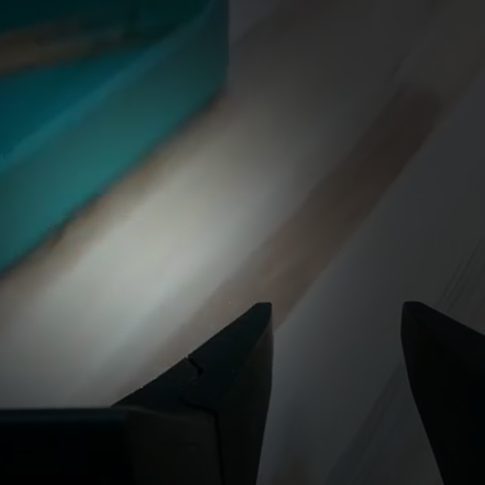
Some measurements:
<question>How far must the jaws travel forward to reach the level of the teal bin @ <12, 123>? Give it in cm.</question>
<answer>13.6 centimeters</answer>
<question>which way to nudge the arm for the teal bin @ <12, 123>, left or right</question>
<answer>left</answer>
